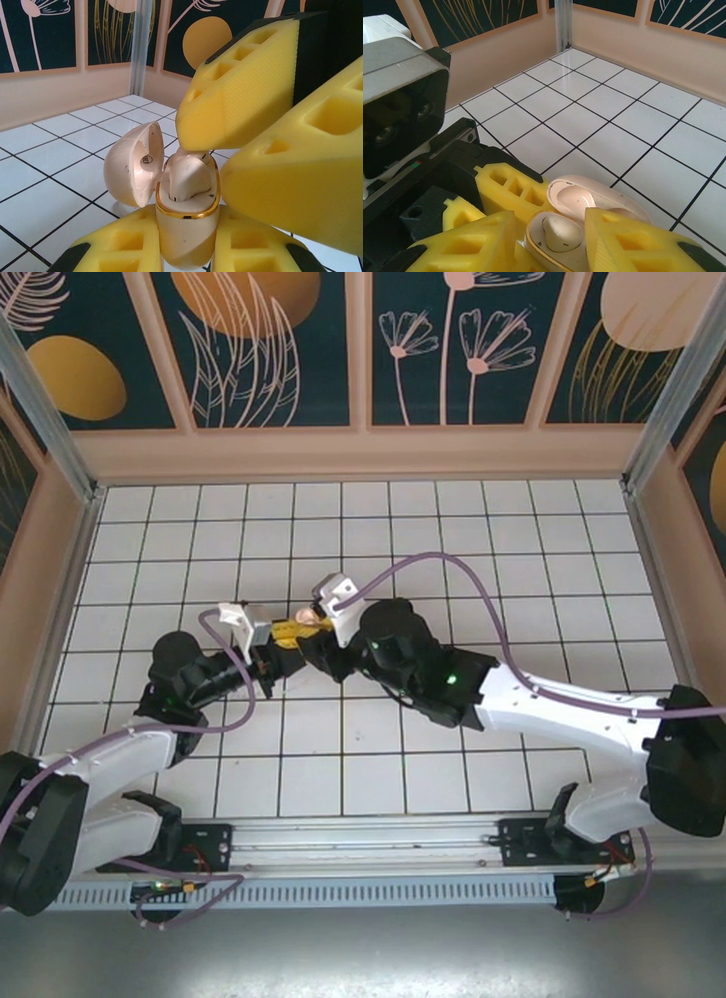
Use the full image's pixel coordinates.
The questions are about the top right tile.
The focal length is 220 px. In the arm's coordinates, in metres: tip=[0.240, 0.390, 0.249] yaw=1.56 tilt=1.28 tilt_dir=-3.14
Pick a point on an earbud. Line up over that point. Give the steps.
Earbud: pixel (561, 232)
Spot straight below the gripper: (550, 230)
Gap right in the picture ≈ 0.004 m
Gap up in the picture ≈ -0.001 m
Picture right, in the arm's axes = (cos(yaw), sin(yaw)) = (cos(1.56), sin(1.56)) = (0.011, 1.000)
Picture up, in the arm's axes = (-sin(yaw), cos(yaw)) = (-1.000, 0.011)
Move = gap right × picture right + gap up × picture up = 0.004 × (0.011, 1.000) + (-0.001) × (-1.000, 0.011) = (0.001, 0.004) m
Goal = tip + move = (0.240, 0.390) + (0.001, 0.004) = (0.241, 0.394) m
Length of the move = √(0.001² + 0.004²) = 0.004 m
Lined up before moving (within 0.02 m)? 0.004 < 0.02, so yes
